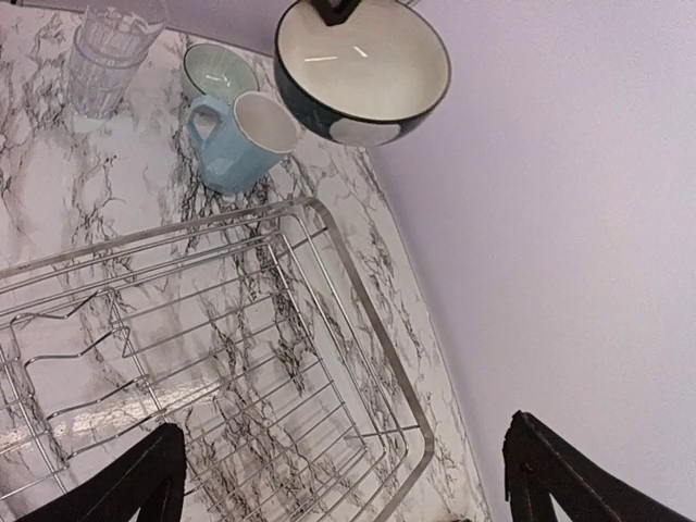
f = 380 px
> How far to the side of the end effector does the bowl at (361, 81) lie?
16 millimetres right.
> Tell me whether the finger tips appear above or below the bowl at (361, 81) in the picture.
Below.
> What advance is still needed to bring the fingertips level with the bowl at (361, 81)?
216 millimetres.
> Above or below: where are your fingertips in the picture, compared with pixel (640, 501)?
Above.
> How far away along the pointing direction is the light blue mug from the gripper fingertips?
333 millimetres.
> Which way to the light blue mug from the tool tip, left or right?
Left.
